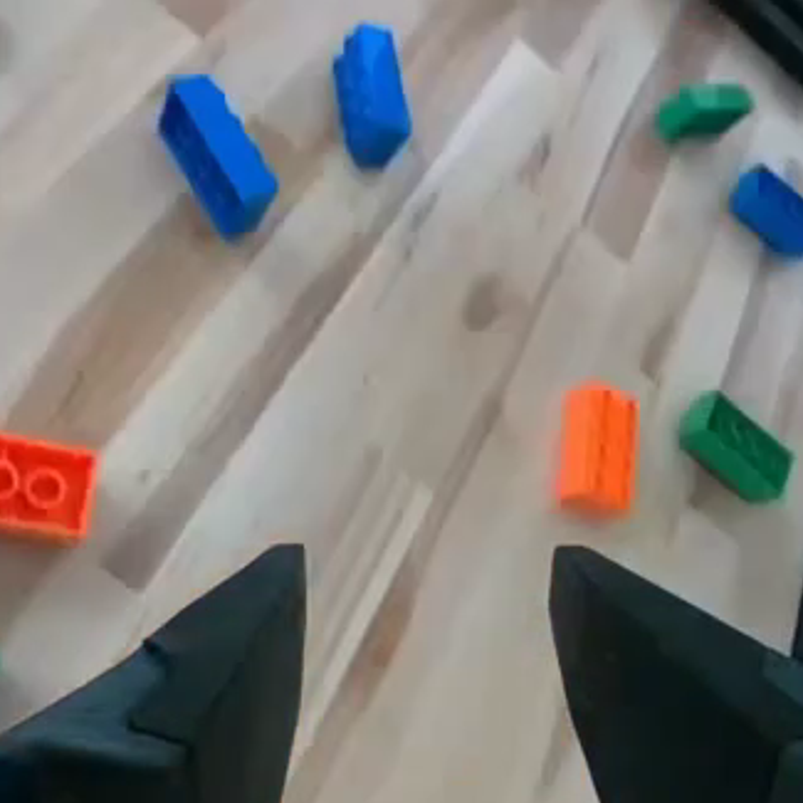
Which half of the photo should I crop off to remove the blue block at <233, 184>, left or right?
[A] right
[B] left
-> [B] left
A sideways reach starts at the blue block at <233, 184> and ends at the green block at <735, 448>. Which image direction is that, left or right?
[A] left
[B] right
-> [B] right
